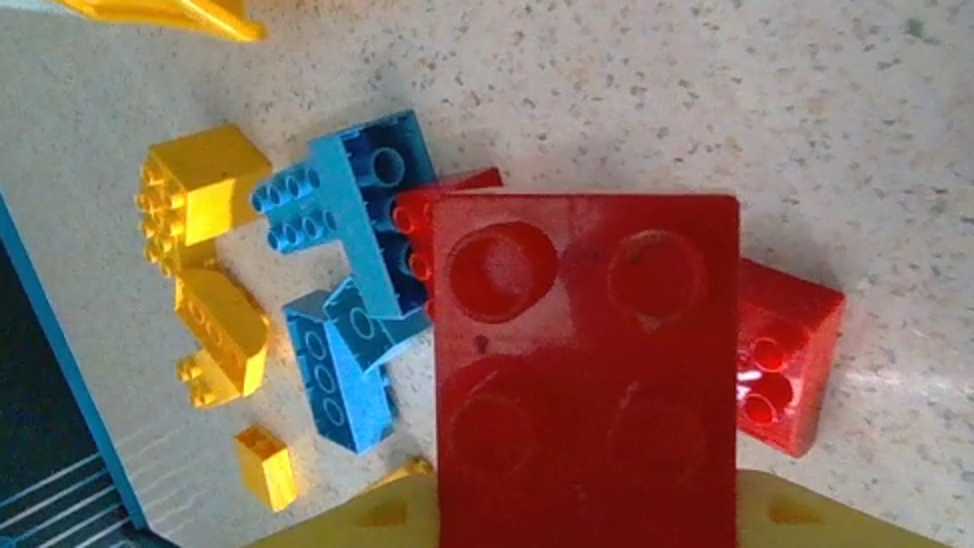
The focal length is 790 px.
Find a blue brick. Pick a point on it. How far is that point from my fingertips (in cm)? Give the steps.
Where the fingertips would meet: at (590, 516), depth ≈ 9.3 cm
Blue brick: at (351, 407), depth ≈ 32.0 cm
Ahead = object depth − fingertip depth = 32.0 − 9.3 = 22.7 cm
Right of the fingertips ≈ -9.5 cm
Down from the fingertips ≈ 3.9 cm
Straight-line distance = √(ahead² + right² + down²) = √(22.7² + (-9.5)² + 3.9²) = 24.9 cm
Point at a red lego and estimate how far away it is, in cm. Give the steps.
Position in the image: (587, 307)
Edge pixels: (439, 445), (733, 445)
Apparent size = 733 − 439 = 294 px
True size ≈ 2.9 cm
Distance from the camera = focal length × true size / apparent size = 790 × 2.9 / 294 = 7.8 cm
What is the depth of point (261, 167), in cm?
33.5
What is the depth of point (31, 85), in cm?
49.4
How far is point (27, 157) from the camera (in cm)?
55.1
